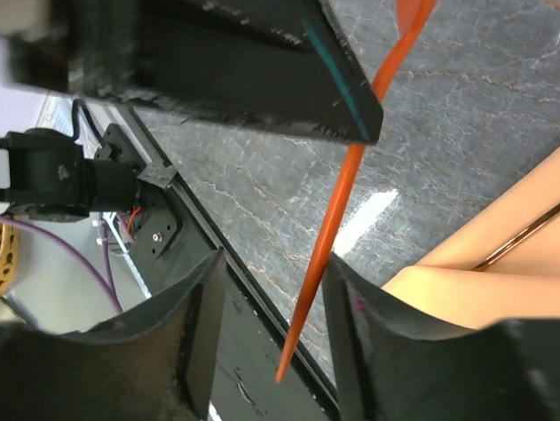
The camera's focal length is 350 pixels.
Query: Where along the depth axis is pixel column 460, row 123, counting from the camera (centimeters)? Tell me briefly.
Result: Depth: 23.6 centimeters.
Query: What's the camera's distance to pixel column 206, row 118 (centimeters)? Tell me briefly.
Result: I'd say 8.3 centimeters.
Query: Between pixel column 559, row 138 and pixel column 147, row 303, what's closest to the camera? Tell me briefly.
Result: Pretty sure it's pixel column 147, row 303.
